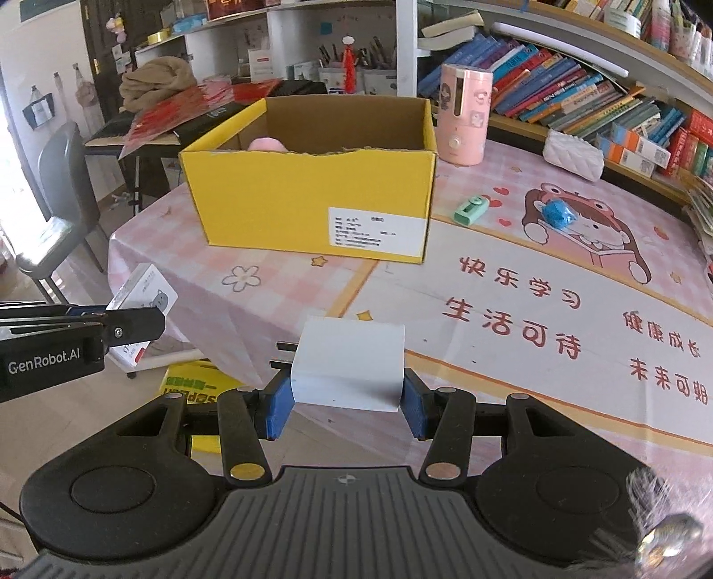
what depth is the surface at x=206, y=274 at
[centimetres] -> 32 cm
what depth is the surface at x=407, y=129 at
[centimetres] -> 40 cm
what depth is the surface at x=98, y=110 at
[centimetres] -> 164 cm
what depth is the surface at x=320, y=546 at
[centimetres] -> 4 cm
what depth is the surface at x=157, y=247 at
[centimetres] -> 36 cm
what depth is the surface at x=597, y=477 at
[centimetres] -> 4 cm
